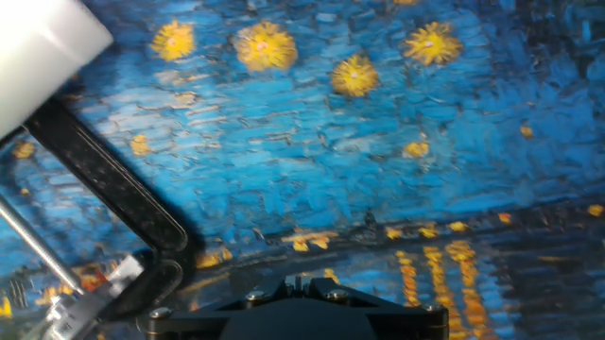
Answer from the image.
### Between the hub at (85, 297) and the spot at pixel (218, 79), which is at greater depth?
The spot at pixel (218, 79).

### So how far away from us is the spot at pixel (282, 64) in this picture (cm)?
48.7 cm.

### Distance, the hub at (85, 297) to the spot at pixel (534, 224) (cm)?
48.1 cm.

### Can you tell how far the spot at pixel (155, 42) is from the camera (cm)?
48.5 cm.

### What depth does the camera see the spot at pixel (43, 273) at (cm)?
48.7 cm.

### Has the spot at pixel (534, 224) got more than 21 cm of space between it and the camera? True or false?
True.

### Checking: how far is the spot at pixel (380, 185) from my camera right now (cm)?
48.6 cm.

